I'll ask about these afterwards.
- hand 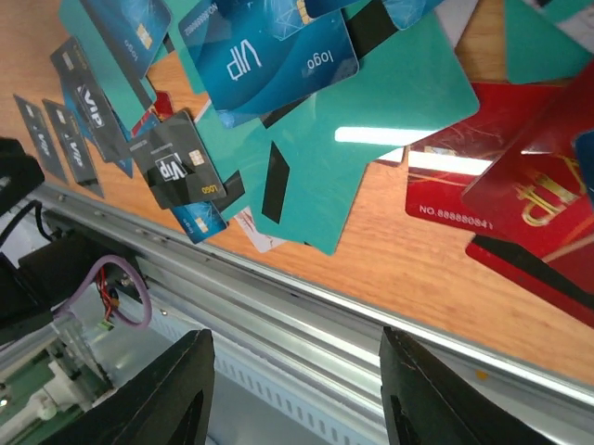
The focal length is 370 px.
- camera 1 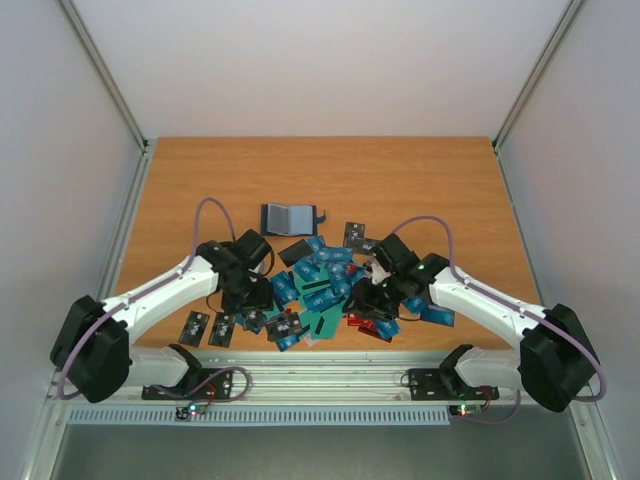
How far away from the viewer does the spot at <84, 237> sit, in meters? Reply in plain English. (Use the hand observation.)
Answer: The spot at <84, 237> sits about 0.399 m away.
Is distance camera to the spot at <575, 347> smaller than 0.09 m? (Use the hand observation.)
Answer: no
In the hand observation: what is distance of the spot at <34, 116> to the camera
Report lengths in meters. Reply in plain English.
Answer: It's roughly 0.345 m from the lens.
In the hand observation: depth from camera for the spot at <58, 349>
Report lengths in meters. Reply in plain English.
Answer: I'd estimate 1.157 m.
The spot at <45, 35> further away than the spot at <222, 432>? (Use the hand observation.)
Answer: no
